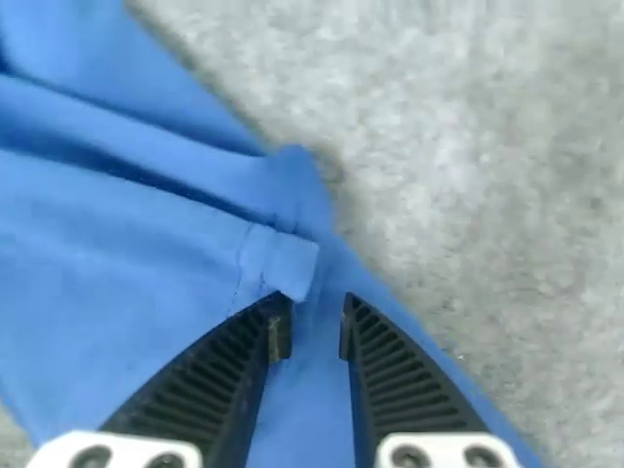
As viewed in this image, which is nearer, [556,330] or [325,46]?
[325,46]

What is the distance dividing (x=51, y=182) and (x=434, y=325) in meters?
0.120

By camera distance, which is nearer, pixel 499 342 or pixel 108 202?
pixel 108 202

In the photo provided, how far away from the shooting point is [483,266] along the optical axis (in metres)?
0.140

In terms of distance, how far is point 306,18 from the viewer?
0.112m

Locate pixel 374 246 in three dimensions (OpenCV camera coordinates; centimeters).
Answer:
(1.6, 0.4, 13.5)

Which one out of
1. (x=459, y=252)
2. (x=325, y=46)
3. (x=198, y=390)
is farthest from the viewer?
(x=459, y=252)

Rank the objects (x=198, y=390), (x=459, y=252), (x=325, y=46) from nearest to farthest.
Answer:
(x=198, y=390)
(x=325, y=46)
(x=459, y=252)

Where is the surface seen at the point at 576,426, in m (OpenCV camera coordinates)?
(0.095, 0.072, 0.165)

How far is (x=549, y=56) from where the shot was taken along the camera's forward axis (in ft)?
0.390

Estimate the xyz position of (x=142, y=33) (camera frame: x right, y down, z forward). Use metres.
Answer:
(-0.045, -0.050, 0.111)

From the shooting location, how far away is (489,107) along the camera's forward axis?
123 millimetres

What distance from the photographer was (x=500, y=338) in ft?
0.490

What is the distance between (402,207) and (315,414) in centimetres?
7.4

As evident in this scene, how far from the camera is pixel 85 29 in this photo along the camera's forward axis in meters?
0.109

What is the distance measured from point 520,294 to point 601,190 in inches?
1.57

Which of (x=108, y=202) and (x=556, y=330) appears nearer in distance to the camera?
(x=108, y=202)

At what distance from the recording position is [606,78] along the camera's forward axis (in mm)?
122

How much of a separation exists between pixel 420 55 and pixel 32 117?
0.101m

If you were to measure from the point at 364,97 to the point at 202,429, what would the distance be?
0.292ft

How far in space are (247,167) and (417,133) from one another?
0.049m

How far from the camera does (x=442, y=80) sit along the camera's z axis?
4.70 inches

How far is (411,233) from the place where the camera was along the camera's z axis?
13.4 cm
